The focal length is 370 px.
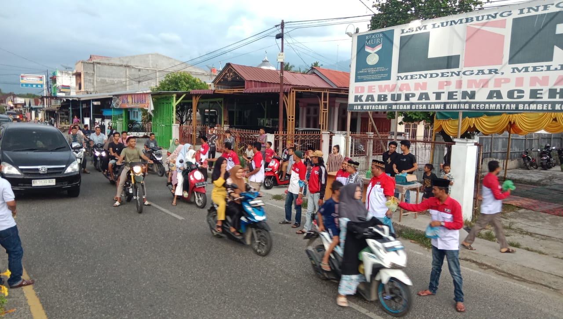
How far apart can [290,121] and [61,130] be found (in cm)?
2620

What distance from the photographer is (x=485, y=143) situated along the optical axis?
58.9 feet

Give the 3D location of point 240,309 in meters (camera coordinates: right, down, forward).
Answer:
(-0.47, 1.72, 4.25)

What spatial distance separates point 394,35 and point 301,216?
5776mm

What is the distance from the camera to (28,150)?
9.32 metres

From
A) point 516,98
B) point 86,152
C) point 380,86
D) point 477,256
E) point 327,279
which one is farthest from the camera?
point 86,152

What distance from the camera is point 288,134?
47.8 feet

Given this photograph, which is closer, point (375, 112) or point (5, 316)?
point (5, 316)

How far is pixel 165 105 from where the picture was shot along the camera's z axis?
22.2 meters

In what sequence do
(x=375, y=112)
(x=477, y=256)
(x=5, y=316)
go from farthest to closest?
(x=375, y=112)
(x=477, y=256)
(x=5, y=316)

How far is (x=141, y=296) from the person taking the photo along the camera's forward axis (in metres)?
4.49

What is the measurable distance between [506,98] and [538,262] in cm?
388

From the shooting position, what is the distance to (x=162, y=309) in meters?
4.18

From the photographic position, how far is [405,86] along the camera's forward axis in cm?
1028

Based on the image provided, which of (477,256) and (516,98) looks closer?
(477,256)

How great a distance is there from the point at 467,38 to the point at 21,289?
10.0 meters

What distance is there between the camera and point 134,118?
86.7 ft

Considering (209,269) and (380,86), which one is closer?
(209,269)

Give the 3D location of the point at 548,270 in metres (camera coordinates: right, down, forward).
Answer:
(4.26, 1.77, 5.91)

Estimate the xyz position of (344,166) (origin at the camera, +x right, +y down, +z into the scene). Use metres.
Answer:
(1.16, 0.12, 6.80)

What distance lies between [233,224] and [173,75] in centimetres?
3260

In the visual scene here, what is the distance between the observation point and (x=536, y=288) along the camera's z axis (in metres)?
5.32

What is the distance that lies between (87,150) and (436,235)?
17.7m
